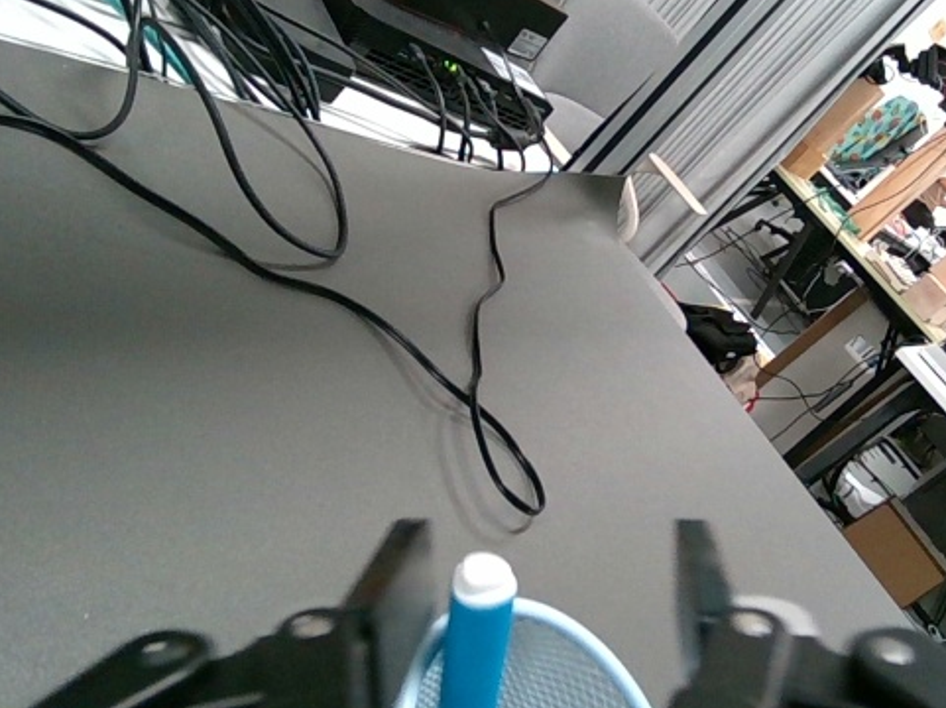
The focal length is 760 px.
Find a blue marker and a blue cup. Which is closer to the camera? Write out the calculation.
Blue marker: at (476, 661), depth ≈ 13.6 cm
Blue cup: at (565, 691), depth ≈ 23.2 cm
Compare the depths: 13.6 < 23.2
Closer: blue marker
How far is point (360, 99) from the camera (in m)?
0.635
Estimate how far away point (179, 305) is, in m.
0.337
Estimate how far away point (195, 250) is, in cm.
36.8
